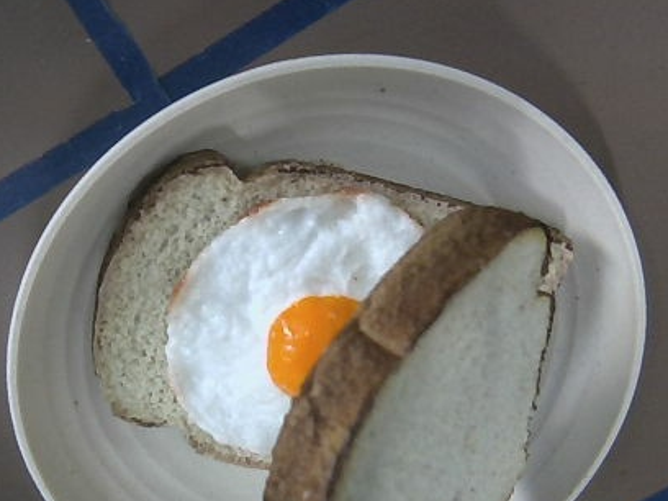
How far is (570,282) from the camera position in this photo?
0.254 meters

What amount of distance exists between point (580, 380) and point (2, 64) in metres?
0.208

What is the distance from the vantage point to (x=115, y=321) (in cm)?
22.4

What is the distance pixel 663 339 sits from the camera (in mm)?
285

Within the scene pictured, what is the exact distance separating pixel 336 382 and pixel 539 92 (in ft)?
0.430

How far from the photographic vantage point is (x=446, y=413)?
175 mm

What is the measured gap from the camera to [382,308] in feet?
0.542

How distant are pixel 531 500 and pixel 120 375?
0.154 meters

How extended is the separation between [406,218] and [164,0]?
9.1 cm

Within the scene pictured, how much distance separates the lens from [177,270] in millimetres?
222

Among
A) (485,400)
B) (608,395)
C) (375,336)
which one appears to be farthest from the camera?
(608,395)

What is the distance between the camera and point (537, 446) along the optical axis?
0.275 meters

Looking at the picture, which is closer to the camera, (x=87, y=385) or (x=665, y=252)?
(x=87, y=385)

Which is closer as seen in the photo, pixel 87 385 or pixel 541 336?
pixel 541 336

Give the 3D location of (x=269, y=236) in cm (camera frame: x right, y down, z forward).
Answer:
(-1.9, -0.4, 21.8)

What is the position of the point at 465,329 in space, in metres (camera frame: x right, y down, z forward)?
(0.030, 0.018, 0.174)

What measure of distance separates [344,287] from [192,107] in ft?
0.221

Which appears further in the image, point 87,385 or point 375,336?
point 87,385

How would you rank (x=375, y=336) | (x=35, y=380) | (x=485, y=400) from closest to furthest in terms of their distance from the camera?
(x=375, y=336) → (x=485, y=400) → (x=35, y=380)

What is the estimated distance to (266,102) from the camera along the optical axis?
208 millimetres

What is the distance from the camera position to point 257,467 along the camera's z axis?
250 millimetres

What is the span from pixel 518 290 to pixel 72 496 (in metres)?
0.154

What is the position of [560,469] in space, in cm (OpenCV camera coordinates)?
(8.0, 7.7, 27.0)
